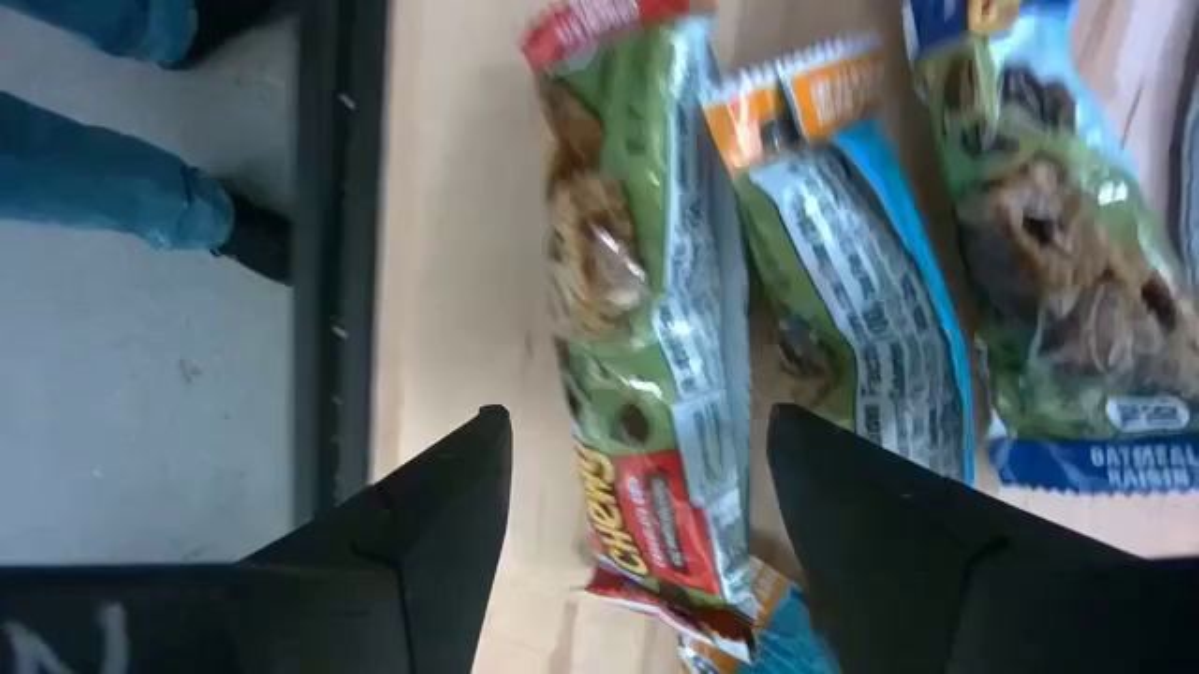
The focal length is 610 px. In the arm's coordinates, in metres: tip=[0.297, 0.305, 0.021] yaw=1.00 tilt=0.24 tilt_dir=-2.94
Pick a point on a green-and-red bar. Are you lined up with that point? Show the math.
Green-and-red bar: pixel (637, 337)
Where the gripper would land: (657, 423)
Gap right in the image ≈ -0.004 m
Gap up in the image ≈ 0.015 m
Image right, in the arm's axes = (cos(yaw), sin(yaw)) = (cos(1.00), sin(1.00)) = (0.540, 0.841)
Image up, in the arm's axes = (-sin(yaw), cos(yaw)) = (-0.841, 0.540)
Move = gap right × image right + gap up × image up = -0.004 × (0.540, 0.841) + 0.015 × (-0.841, 0.540) = (-0.015, 0.005) m
Goal = tip + move = (0.297, 0.305) + (-0.015, 0.005) = (0.282, 0.310) m
Distance to move = √((-0.015)² + 0.005²) = 0.016 m
Lined up (within 0.02 m)? 0.016 < 0.02, so yes
